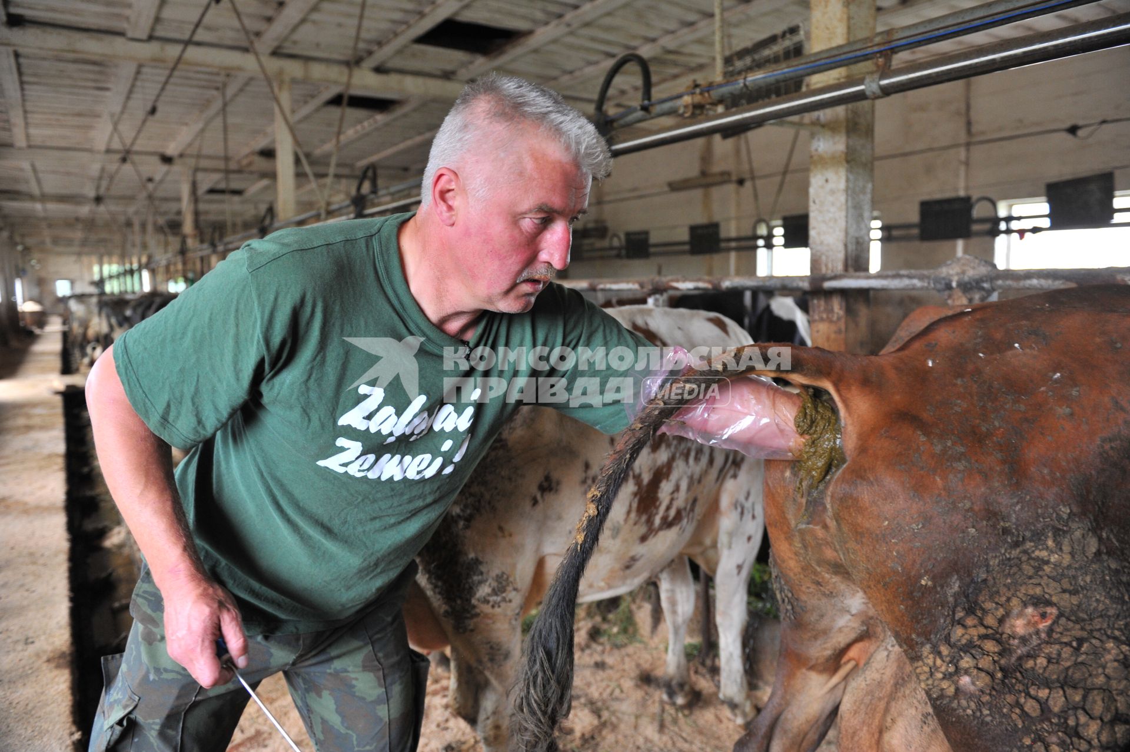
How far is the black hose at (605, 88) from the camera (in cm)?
322.5
